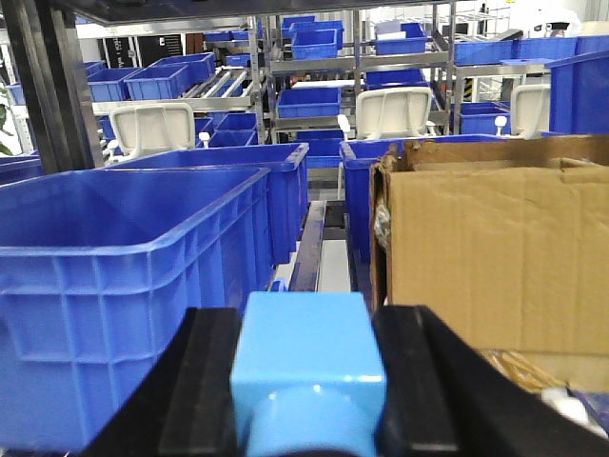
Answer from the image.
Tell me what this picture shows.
A gripper with dark fingers holds a light-blue object in front of a large blue bin on the left and a cardboard box on the right, with shelves of blue containers behind.
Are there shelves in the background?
Yes, with containers on them
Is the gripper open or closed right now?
Partly closed, around a light-blue object
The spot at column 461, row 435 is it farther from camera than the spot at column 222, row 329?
no
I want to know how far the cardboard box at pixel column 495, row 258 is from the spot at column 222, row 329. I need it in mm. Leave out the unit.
339
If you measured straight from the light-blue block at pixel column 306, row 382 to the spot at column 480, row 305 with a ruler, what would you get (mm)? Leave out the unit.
352
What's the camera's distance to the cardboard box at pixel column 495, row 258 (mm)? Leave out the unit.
390
